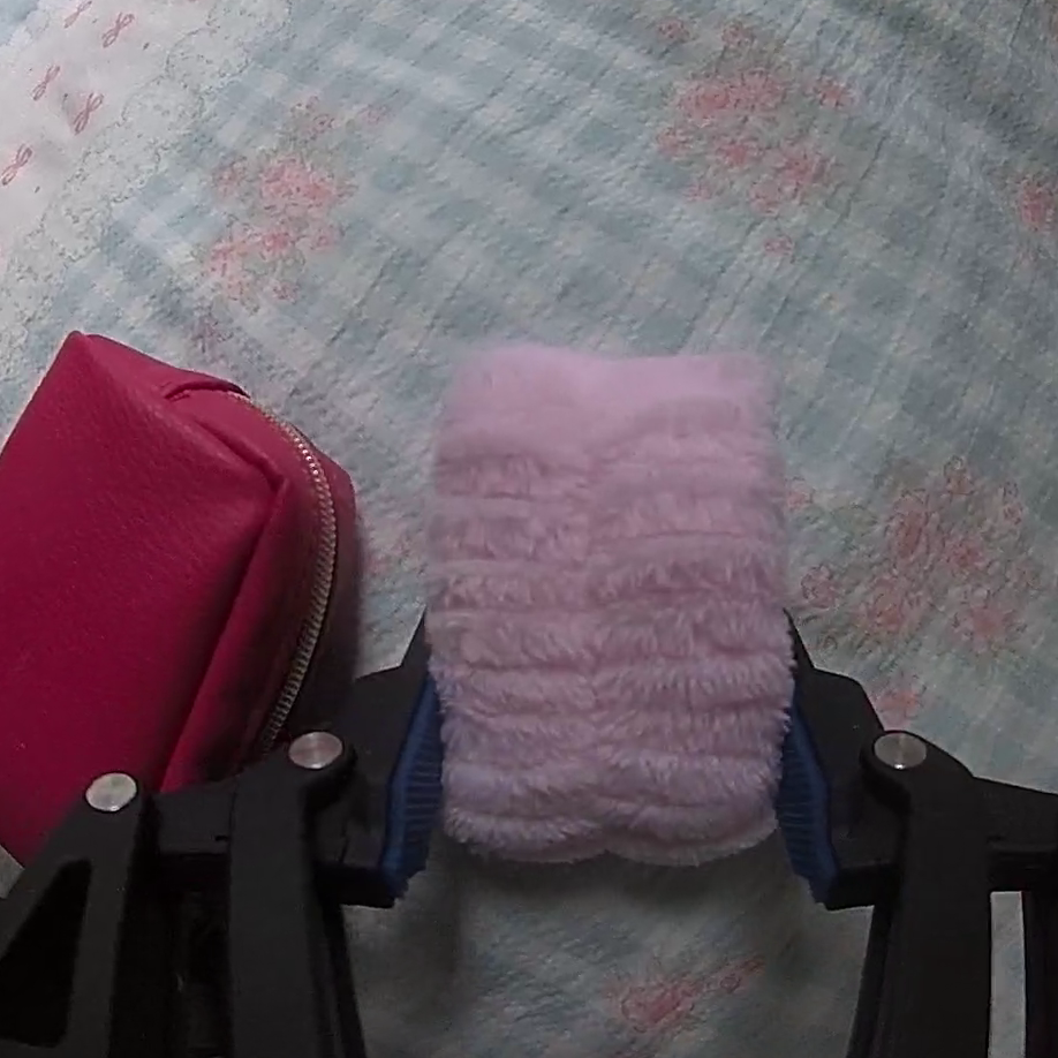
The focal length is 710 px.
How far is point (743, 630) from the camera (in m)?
0.087
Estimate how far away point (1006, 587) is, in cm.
12.7
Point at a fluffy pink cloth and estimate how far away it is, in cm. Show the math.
Location: (609, 634)
Opposite edges: (429, 603), (783, 608)
Size in pixels = √((783 − 429)² + (608 − 603)²) = 354 px
True size ≈ 4.7 cm
Depth = focal length × true size ÷ size in pixels = 710 × 4.7 ÷ 354 = 9.4 cm
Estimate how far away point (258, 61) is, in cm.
17.0
